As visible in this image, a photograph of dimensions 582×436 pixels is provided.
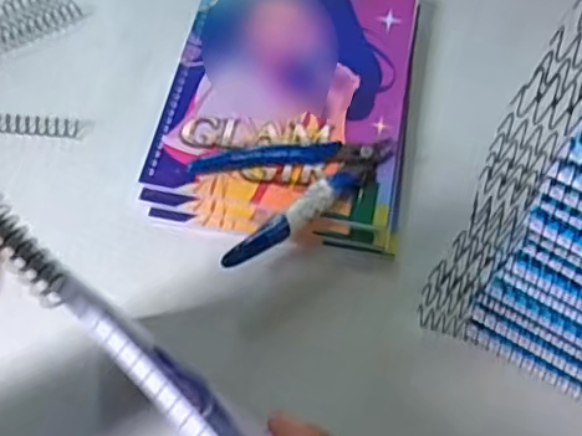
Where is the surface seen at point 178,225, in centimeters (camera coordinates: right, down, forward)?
(-6.6, 0.4, 40.9)

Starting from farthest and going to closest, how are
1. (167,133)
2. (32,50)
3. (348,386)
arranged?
(32,50)
(167,133)
(348,386)

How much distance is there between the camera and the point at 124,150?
17.06 inches

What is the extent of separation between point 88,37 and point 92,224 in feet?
0.49

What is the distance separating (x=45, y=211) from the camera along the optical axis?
15.86 inches

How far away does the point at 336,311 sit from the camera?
0.40m

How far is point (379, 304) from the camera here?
1.296 feet

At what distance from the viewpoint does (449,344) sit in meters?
0.38

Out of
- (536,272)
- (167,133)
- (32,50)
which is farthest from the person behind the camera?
(32,50)

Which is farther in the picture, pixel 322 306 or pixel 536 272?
pixel 322 306

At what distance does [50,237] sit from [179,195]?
0.253 feet

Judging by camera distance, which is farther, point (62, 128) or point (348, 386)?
point (62, 128)

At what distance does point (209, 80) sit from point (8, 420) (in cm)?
23.3

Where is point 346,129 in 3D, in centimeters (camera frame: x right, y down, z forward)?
(3.4, -5.4, 43.0)

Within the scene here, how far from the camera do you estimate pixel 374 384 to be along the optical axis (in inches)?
14.88

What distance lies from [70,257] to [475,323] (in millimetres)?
226

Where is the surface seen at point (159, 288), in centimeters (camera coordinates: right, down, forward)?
(-7.4, 4.0, 39.3)

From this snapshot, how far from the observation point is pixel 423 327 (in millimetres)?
386

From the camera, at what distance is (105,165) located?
427mm

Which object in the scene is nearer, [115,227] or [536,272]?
[536,272]

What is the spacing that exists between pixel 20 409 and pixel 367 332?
0.19m

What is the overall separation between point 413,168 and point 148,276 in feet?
0.58

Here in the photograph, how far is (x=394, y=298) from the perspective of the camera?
396 mm
